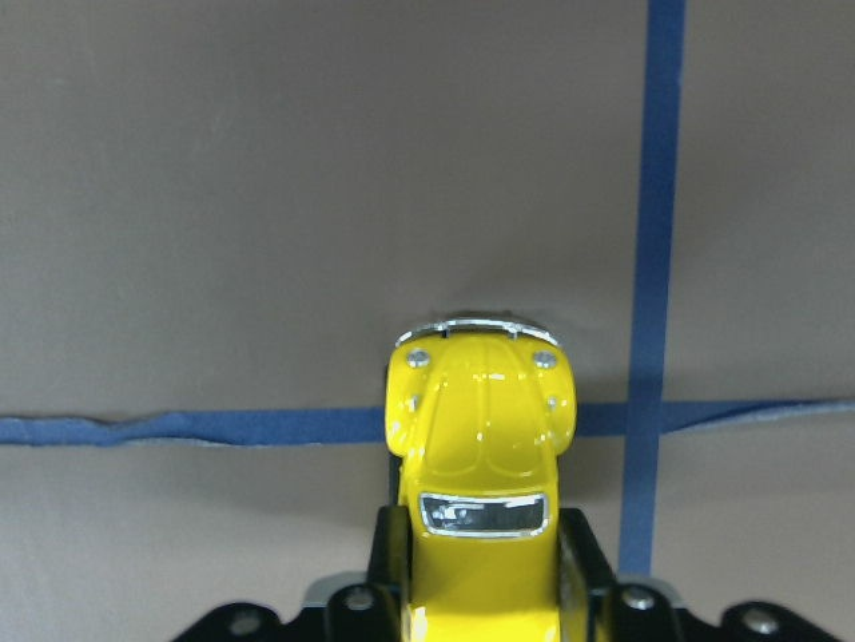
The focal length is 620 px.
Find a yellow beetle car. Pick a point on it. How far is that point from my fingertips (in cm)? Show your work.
Where the fingertips would meet: pixel (479, 545), depth ~ 16.0 cm
Yellow beetle car: pixel (478, 388), depth ~ 14.9 cm
Ahead = object depth - fingertip depth = 14.9 - 16.0 = -1.1 cm
Right of the fingertips ~ -0.1 cm
Down from the fingertips ~ -4.2 cm
Straight-line distance = sqrt(ahead**2 + right**2 + down**2) = sqrt((-1.1)**2 + (-0.1)**2 + (-4.2)**2) = 4.3 cm
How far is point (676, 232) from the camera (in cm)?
17.0
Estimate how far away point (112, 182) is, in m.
0.157
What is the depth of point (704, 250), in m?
0.171
